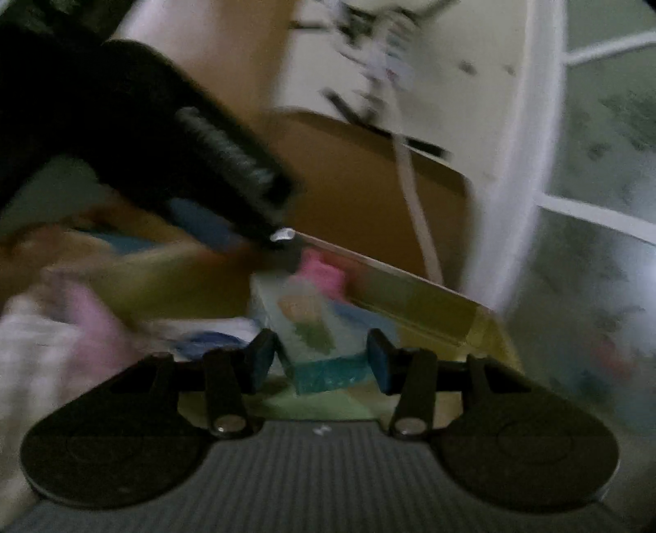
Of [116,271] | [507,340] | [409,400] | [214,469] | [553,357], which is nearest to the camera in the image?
[214,469]

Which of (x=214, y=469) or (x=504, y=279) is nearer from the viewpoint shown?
(x=214, y=469)

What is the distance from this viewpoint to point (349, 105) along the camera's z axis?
1.372 ft

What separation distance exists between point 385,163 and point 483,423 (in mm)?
405

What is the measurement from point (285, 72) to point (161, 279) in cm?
36.6

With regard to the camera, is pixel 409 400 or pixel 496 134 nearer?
pixel 409 400

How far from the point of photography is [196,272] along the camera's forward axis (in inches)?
10.53

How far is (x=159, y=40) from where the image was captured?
0.373 metres

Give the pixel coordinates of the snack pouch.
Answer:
(312,332)

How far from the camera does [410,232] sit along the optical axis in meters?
0.428

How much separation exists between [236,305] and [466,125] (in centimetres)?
43.8

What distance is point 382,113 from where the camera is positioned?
1.373ft

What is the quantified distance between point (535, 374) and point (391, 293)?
22.9cm

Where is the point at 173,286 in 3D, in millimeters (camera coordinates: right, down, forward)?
(-128, 18, 244)

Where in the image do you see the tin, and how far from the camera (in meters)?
(410, 295), 0.351 meters

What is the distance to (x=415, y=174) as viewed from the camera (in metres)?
0.414

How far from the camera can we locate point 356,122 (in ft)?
1.383

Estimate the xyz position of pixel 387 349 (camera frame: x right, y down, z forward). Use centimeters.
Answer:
(2.5, 3.2, 11.2)

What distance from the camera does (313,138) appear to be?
41.5 centimetres
